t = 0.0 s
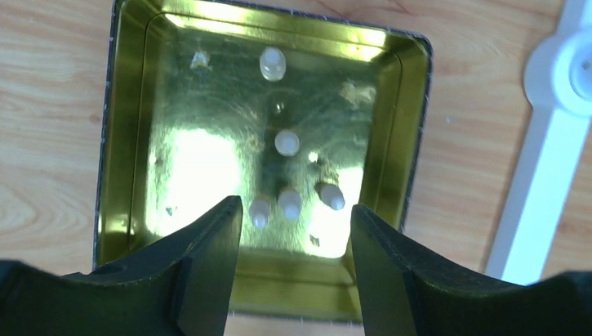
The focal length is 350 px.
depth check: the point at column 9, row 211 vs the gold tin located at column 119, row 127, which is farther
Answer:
point at column 9, row 211
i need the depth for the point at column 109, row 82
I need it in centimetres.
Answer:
17.7
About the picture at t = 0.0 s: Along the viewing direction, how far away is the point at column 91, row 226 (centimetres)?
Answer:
24.4
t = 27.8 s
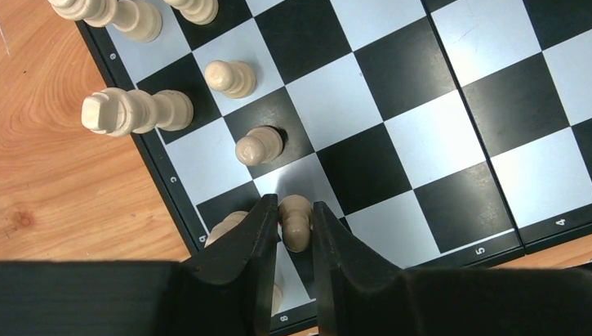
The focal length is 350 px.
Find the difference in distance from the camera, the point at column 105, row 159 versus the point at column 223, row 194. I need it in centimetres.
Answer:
2.5
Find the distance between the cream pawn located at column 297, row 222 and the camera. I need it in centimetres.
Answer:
13.2
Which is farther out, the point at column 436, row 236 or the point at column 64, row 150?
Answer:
point at column 64, row 150
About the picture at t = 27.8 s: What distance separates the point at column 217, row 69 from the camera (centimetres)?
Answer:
12.7
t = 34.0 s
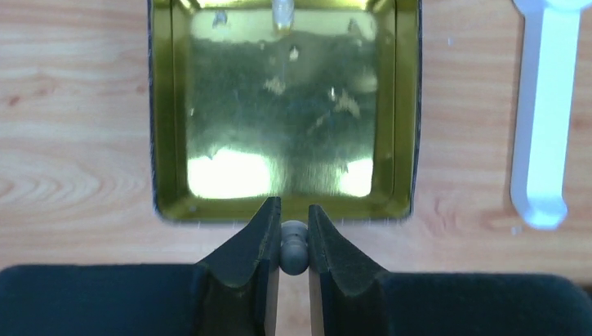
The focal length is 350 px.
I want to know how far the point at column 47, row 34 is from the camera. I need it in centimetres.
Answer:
26.0
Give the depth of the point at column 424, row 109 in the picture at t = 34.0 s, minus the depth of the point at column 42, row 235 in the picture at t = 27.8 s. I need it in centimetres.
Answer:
7.1
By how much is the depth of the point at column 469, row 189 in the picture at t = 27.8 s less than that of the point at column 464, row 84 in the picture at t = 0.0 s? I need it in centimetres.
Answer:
9.9
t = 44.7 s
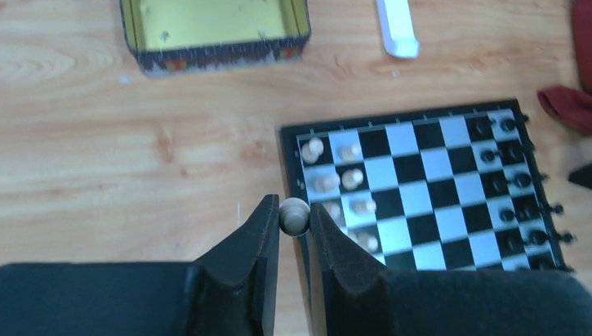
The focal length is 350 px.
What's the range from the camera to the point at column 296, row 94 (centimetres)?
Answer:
37.6
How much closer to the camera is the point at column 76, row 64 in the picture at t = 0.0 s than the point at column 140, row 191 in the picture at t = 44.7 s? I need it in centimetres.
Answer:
10.4
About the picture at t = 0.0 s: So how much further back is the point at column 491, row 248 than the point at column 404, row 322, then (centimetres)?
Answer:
19.4
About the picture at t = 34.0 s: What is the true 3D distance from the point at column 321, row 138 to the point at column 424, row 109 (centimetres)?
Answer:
8.5
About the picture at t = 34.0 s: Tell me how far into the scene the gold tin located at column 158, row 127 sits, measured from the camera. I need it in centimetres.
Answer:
22.5
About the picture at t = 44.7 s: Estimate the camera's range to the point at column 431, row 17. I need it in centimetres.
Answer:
42.5
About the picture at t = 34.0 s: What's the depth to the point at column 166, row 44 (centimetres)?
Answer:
24.2
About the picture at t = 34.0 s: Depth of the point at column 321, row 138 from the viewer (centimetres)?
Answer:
27.3
